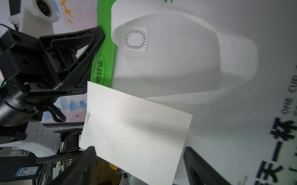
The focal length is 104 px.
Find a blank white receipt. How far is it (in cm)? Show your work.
Position in the image: (136, 124)
Edge pixels: (119, 167), (141, 98)
Span in the image = sqrt((141 - 119)^2 + (167 - 98)^2) = 72 px
Real span ≈ 8.5 cm
Depth = focal length * real span / span in the image = 104 * 8.5 / 72 = 12.3 cm
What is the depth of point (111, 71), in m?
0.131
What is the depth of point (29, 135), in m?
0.243
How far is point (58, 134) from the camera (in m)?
0.375
